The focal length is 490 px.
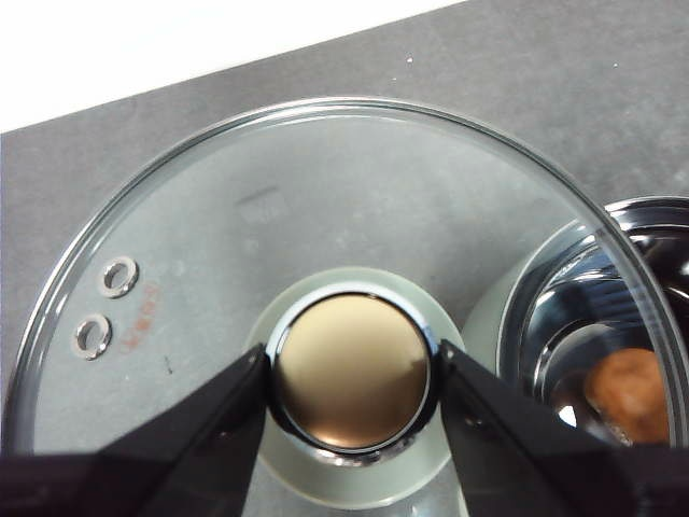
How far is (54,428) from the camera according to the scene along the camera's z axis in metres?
0.403

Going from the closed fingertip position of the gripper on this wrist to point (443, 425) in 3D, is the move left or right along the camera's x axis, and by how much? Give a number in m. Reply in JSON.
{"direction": "right", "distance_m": 0.022}

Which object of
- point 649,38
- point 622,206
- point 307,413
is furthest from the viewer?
point 649,38

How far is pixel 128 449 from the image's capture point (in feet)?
0.257

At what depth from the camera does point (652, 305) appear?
6.37 inches

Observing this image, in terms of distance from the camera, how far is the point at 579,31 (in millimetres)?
536

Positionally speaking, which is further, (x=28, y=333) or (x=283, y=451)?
(x=28, y=333)

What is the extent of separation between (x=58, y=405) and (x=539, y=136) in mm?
499

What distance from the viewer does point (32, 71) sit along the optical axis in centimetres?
43.3

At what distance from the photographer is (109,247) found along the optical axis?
0.593 ft

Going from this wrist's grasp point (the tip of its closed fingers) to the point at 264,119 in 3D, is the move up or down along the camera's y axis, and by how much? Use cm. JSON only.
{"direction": "up", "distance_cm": 8.0}

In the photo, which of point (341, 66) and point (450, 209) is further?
point (341, 66)

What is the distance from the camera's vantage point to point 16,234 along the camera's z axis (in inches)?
17.89

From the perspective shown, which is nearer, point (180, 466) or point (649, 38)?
point (180, 466)

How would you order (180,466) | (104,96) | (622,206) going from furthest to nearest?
(104,96) > (622,206) > (180,466)

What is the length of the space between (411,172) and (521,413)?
0.386 metres

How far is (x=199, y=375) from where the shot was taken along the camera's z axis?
430mm

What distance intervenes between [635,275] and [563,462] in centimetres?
12.0

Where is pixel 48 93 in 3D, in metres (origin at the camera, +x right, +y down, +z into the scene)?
(-0.284, -0.156, 0.460)

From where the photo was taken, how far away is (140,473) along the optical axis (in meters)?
0.064

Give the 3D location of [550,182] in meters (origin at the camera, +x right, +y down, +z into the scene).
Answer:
(0.071, -0.028, 0.176)

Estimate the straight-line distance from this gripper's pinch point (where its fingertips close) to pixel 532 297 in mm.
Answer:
189

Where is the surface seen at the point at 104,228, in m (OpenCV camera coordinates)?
(-0.089, -0.011, 0.177)

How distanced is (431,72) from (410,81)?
2.4cm

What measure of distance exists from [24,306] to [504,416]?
46.6cm

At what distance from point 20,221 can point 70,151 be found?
8.3 centimetres

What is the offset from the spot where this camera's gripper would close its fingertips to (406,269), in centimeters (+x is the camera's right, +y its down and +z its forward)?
(5.1, -1.7, 32.8)
